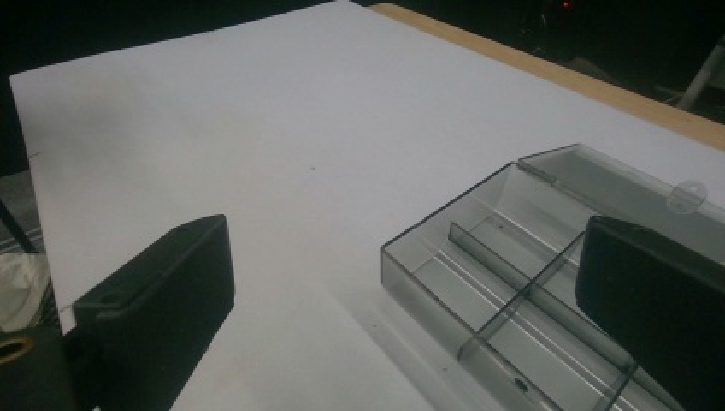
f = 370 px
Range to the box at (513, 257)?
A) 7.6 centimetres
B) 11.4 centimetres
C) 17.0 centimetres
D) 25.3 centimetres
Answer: D)
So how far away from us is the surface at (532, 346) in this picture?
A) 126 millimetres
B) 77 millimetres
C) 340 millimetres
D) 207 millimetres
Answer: D)
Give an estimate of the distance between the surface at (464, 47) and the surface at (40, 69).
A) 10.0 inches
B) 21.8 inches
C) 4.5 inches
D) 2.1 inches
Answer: B)
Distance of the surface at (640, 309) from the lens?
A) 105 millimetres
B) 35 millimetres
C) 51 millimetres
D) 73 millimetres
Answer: D)
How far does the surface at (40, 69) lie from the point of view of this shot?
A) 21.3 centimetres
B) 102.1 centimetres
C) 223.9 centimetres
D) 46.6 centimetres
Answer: D)
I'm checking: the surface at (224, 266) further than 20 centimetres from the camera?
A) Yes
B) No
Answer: B)
